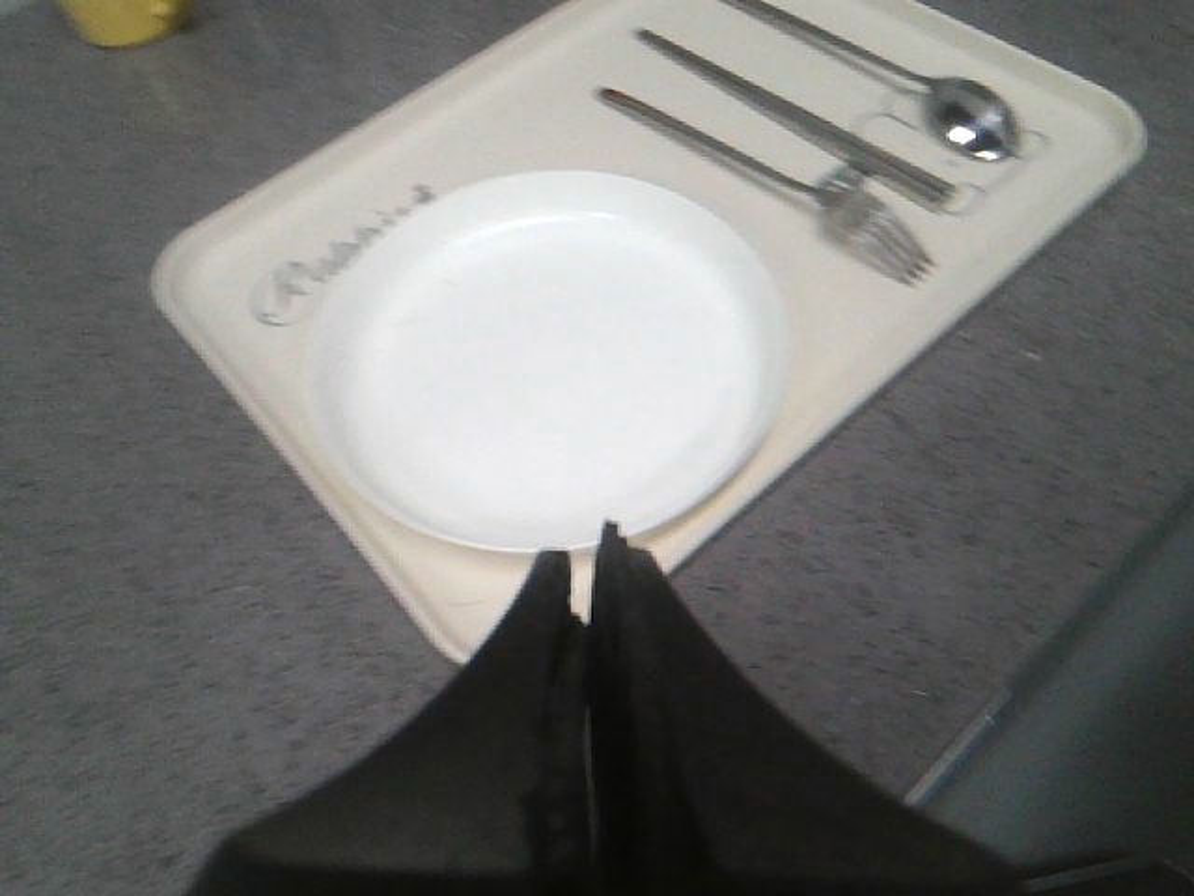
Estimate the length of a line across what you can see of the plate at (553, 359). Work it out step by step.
True size ≈ 18.6 cm
Opposite edges: (306, 361), (790, 361)
Size in the image = 790 − 306 = 484 px
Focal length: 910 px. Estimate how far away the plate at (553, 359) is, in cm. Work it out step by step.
Depth = focal length × true size ÷ size in the image = 910 × 18.6 ÷ 484 = 35.0 cm
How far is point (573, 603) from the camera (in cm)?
30.3
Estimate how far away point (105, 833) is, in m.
0.284
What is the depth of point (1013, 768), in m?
0.270
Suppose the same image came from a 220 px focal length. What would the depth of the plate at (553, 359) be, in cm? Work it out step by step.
Depth = focal length × true size ÷ size in the image = 220 × 18.6 ÷ 484 = 8.5 cm
